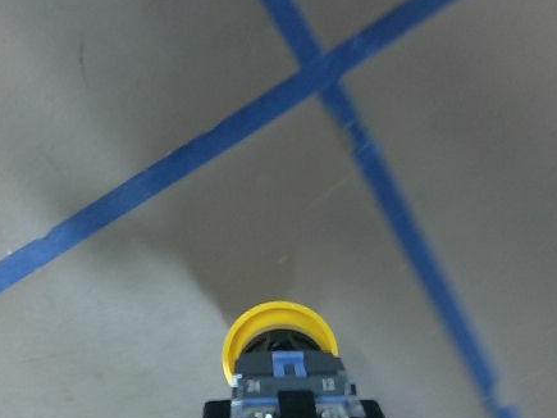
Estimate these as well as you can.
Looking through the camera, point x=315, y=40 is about 8.7 inches away.
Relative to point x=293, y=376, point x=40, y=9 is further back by 2.3 inches.
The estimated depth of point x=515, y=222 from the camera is 9.6 inches.
